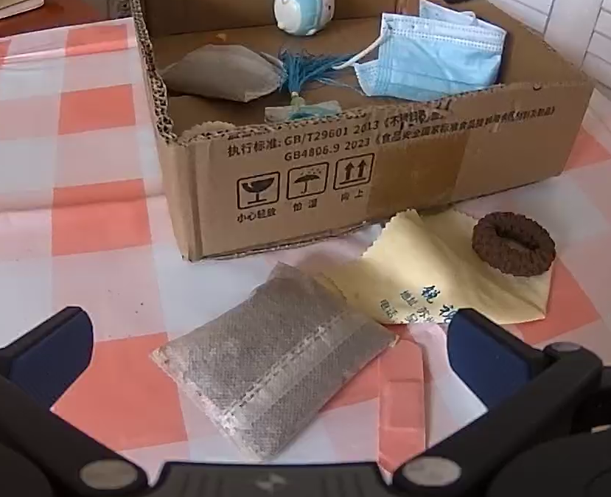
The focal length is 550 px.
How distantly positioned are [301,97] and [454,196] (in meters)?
0.112

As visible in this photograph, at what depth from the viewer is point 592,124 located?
40.2 cm

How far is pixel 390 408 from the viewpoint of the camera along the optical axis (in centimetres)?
23.0

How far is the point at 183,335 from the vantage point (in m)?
0.227

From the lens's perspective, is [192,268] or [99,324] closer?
[99,324]

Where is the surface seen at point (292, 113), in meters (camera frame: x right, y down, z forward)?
(-0.007, -0.078, 0.314)

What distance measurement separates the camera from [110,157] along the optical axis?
1.078 feet

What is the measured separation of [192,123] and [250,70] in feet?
0.179

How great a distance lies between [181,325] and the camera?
0.252 meters

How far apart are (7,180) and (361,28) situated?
323 millimetres

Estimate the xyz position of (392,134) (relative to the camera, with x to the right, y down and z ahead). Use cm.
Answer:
(4.2, -5.4, 25.8)

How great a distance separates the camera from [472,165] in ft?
0.972

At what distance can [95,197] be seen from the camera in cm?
30.2

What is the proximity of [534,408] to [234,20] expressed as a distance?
429 millimetres

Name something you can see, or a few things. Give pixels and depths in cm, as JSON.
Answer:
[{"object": "brown scrunchie", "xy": [513, 245], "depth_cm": 29.4}, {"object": "yellow cloth", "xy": [413, 278], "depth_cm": 26.9}, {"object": "checked tablecloth", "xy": [19, 160], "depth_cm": 31.6}]

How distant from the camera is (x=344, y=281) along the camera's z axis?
0.901ft

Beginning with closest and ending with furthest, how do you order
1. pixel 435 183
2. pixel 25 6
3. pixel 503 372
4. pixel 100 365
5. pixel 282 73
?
pixel 503 372, pixel 100 365, pixel 435 183, pixel 282 73, pixel 25 6

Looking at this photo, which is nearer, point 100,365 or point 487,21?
point 100,365
